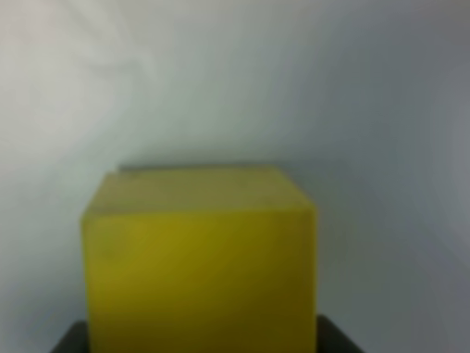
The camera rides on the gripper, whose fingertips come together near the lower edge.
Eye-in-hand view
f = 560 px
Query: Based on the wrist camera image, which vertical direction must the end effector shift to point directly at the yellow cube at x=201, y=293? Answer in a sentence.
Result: Shift up, then it points at the yellow cube at x=201, y=293.
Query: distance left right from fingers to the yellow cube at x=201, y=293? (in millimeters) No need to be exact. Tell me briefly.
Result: My estimate is 2 mm right.
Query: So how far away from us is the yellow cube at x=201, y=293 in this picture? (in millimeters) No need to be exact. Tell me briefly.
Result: About 105 mm.
